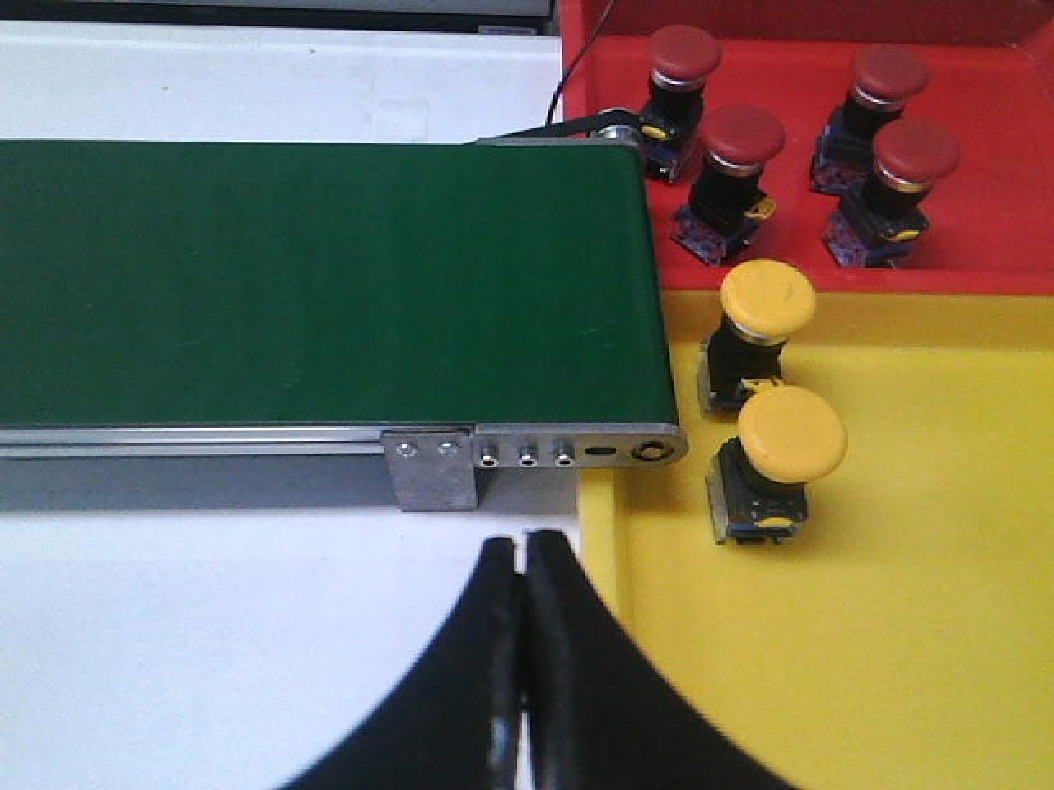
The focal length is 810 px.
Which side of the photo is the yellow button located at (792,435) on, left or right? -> Right
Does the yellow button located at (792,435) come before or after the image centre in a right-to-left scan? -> Before
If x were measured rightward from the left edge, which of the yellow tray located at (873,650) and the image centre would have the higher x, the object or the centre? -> The object
